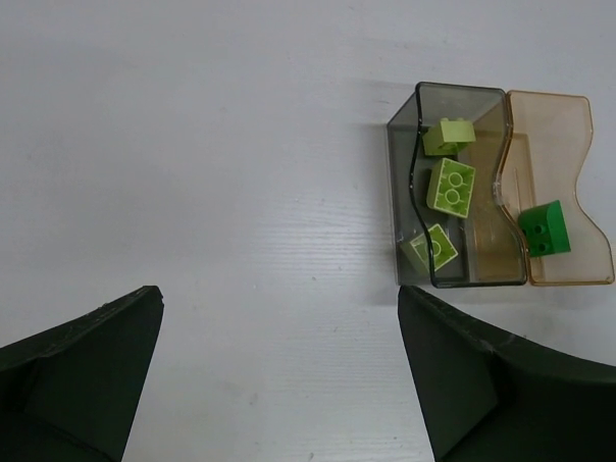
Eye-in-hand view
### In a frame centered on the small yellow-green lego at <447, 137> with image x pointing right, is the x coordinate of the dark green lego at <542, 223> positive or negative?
Positive

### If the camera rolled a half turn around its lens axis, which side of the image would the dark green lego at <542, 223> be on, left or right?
Left

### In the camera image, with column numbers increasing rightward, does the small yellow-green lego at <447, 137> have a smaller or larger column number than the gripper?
Larger

